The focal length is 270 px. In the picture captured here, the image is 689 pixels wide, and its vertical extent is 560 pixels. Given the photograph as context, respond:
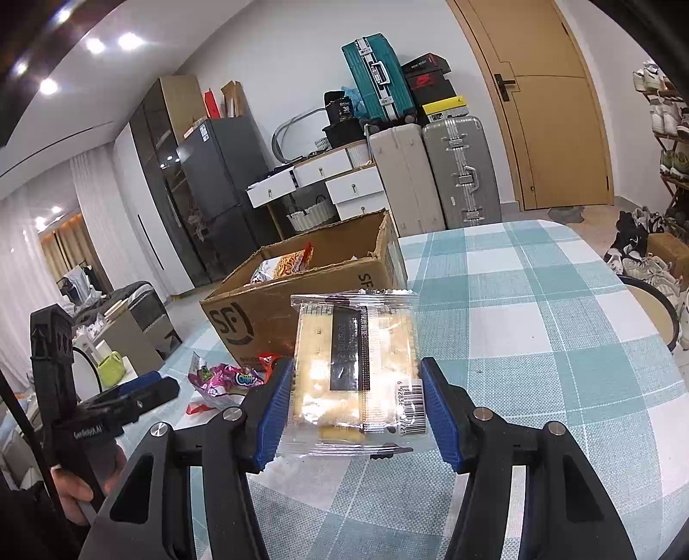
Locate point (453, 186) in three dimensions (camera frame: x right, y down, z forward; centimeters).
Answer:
(54.2, -63.2, 132.0)

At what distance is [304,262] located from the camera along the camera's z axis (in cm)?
31.7

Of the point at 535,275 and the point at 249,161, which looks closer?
the point at 535,275

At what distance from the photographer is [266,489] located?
154 mm

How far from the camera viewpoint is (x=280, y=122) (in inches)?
72.69

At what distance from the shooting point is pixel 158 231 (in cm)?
245.3

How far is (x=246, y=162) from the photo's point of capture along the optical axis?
6.142 feet

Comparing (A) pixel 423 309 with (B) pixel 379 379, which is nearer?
(B) pixel 379 379

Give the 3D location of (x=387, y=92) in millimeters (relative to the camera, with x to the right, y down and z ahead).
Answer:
(176, -1186, 1172)

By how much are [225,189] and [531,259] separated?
2130 millimetres

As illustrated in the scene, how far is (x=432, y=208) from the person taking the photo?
1457 mm

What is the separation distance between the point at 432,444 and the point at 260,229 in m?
2.17

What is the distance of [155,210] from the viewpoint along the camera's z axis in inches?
89.73

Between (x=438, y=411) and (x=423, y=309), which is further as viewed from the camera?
(x=423, y=309)

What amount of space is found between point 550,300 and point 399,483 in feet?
0.75

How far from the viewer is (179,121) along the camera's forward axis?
165.7cm

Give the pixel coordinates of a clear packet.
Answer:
(355, 374)

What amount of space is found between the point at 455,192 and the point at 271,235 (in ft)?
4.87
